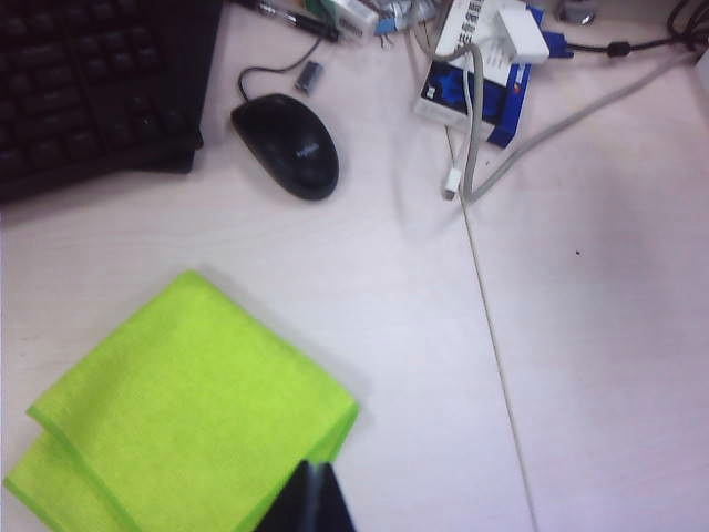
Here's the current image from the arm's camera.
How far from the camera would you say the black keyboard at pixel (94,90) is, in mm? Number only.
374
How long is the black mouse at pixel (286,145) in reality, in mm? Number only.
103
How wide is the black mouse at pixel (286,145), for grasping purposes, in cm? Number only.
6.1
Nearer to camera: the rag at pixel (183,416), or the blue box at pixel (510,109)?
rag
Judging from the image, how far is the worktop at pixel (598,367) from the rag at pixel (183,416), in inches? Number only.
12.4
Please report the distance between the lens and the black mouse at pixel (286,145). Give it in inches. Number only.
15.7
